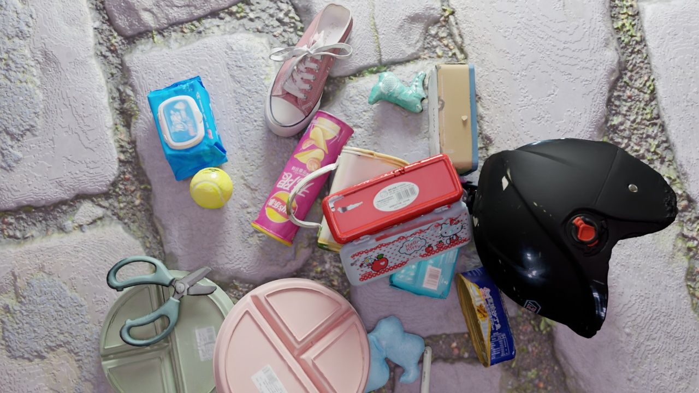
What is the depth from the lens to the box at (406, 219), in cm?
72.9
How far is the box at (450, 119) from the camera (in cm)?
79.2
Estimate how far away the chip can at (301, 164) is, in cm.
79.0
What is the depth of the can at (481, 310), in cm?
77.2
